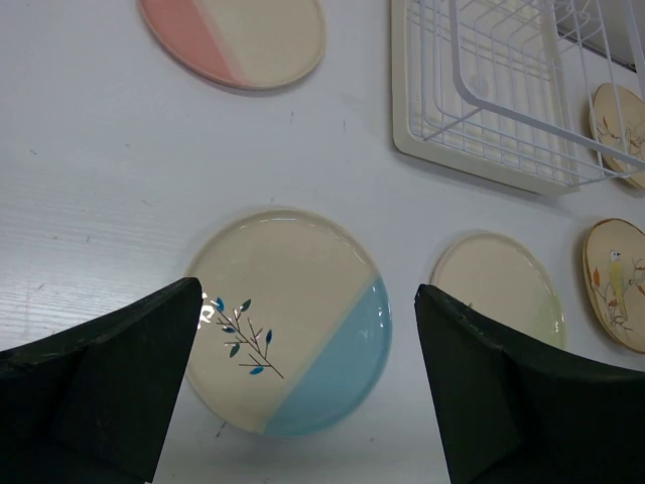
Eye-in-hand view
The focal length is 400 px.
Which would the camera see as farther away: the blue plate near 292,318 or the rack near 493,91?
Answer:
rack
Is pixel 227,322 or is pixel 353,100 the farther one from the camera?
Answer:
pixel 353,100
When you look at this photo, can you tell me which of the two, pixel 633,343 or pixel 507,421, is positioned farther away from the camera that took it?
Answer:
pixel 633,343
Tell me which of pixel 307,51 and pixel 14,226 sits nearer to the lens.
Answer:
pixel 14,226
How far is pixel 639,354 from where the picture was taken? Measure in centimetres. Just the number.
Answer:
56.1
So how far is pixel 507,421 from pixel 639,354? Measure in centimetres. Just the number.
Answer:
65.2
